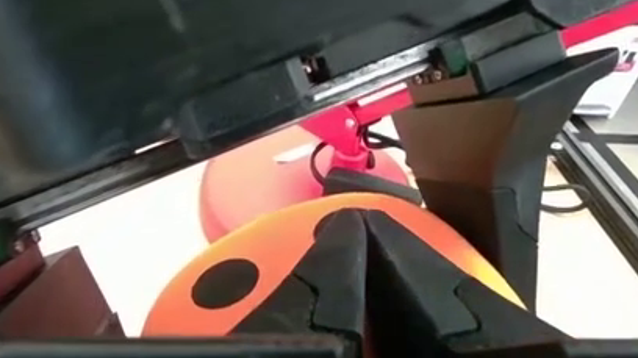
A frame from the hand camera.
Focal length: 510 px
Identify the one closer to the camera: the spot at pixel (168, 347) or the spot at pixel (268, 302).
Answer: spot at pixel (168, 347)
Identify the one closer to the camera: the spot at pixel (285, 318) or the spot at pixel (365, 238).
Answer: spot at pixel (285, 318)
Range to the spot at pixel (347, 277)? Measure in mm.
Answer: 75
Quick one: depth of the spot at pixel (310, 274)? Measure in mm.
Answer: 76
